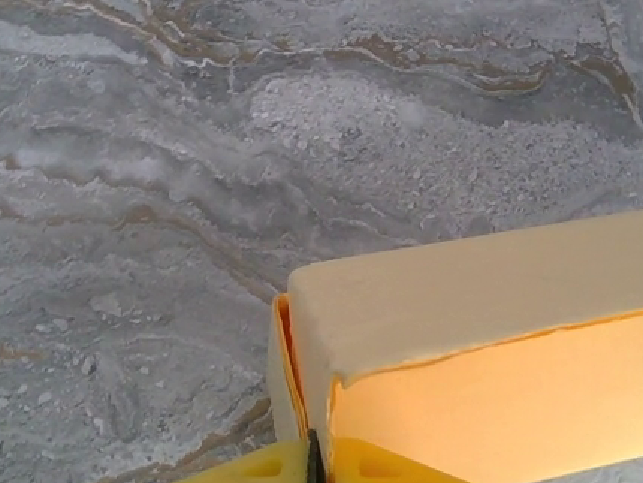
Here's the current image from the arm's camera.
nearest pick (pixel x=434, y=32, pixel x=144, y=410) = pixel x=144, y=410
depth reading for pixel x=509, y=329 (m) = 0.09
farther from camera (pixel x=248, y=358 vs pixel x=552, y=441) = pixel x=248, y=358
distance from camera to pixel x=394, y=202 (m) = 0.22
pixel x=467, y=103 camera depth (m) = 0.24
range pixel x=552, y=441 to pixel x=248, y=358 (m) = 0.12
